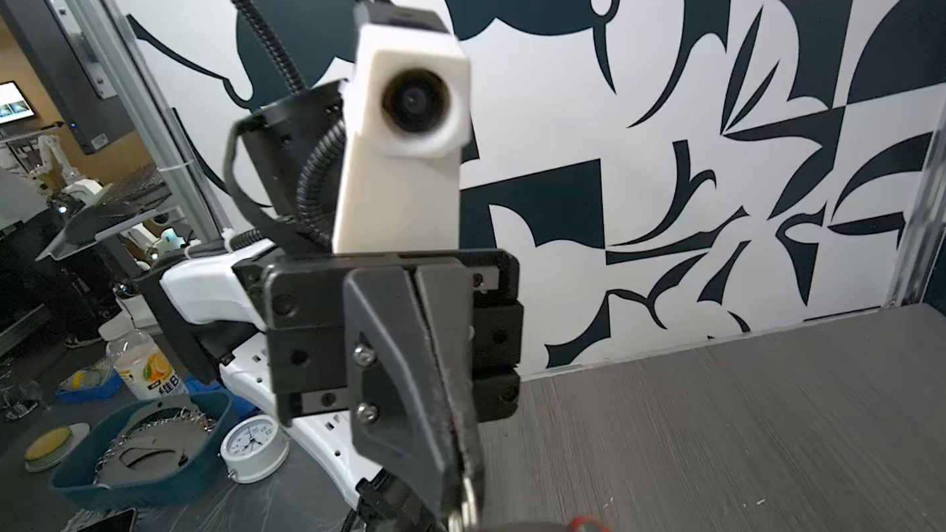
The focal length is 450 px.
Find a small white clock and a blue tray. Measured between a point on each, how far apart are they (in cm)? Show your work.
Small white clock: pixel (255, 444), depth: about 65.3 cm
Blue tray: pixel (183, 486), depth: about 63.3 cm
Offset across the image: about 10.3 cm
Depth offset = 65.3 - 63.3 = 2.0 cm
Total distance = sqrt(offset across the image^2 + depth offset^2) = sqrt(10.3^2 + 2.0^2) = 10.5 cm
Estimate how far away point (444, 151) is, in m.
0.154
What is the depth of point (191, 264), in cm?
41.6
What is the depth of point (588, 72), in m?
0.567
